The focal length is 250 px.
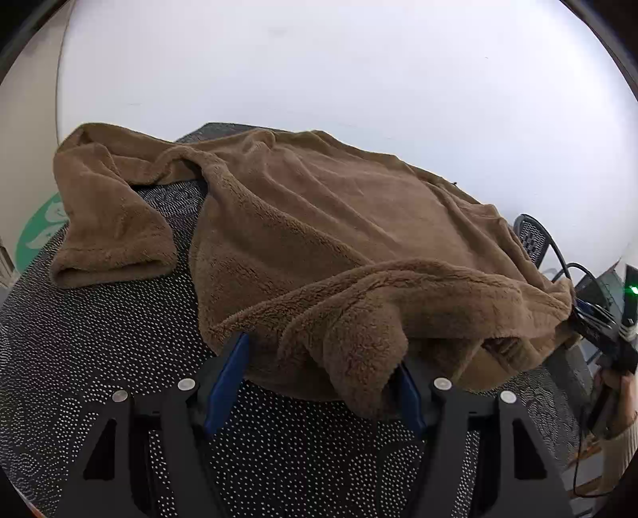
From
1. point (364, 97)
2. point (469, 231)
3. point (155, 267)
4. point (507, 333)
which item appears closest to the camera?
point (507, 333)

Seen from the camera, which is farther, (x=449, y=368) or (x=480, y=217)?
(x=480, y=217)

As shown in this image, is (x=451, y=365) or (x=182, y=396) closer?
(x=182, y=396)

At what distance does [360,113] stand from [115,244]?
63.2 cm

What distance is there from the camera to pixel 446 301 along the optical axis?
3.55 inches

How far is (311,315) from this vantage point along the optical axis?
98 mm

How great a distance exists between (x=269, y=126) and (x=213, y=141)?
0.31 m

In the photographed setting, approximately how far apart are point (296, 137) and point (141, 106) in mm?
535

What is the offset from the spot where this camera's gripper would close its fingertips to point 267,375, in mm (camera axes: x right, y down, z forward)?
(-24, 16, -22)

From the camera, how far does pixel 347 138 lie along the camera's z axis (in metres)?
0.60

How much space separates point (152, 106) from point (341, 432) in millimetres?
829

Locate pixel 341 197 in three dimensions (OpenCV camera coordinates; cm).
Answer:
(2.8, -8.7, 28.7)

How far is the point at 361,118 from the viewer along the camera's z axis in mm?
561

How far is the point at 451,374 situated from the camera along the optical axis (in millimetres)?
100

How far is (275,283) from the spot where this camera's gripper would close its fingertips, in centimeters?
3.9

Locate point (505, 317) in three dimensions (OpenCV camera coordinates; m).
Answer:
(0.085, 0.022, 0.086)

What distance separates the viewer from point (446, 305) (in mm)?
90

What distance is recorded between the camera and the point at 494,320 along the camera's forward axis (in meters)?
0.09

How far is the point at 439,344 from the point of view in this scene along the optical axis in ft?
0.34

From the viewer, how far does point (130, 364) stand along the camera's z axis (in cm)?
9.7

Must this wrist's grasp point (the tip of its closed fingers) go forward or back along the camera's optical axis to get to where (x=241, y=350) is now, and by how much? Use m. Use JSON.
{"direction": "back", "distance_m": 0.032}

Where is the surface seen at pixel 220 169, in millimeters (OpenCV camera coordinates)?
(-102, -105, 228)

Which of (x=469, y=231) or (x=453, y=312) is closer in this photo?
(x=453, y=312)

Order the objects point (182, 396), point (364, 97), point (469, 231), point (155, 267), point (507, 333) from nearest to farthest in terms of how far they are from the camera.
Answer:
point (182, 396)
point (507, 333)
point (155, 267)
point (469, 231)
point (364, 97)

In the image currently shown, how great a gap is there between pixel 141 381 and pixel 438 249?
295 millimetres

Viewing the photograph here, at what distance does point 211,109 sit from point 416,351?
0.71 m

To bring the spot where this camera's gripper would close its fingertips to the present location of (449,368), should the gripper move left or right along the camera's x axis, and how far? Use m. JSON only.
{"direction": "right", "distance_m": 0.064}
